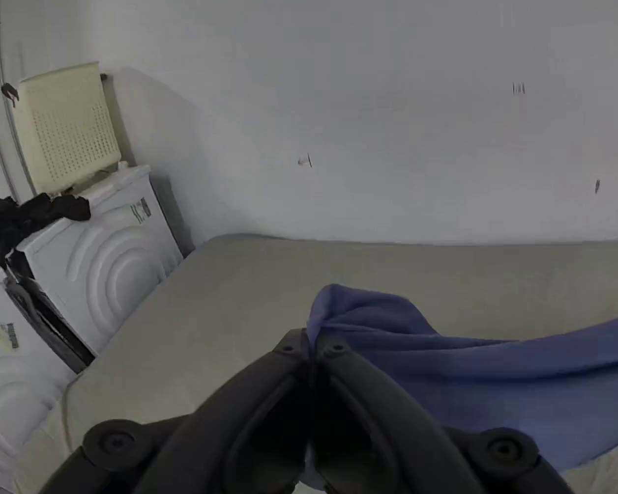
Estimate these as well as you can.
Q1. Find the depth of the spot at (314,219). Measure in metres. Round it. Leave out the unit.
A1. 0.96

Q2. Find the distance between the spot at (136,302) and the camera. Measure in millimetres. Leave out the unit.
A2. 895

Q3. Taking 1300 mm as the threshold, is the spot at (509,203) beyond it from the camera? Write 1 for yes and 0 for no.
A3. 0

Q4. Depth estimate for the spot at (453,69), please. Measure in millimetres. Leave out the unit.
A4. 552

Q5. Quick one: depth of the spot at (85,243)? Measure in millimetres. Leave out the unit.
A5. 692

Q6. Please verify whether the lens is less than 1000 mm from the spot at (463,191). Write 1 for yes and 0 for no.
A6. 1

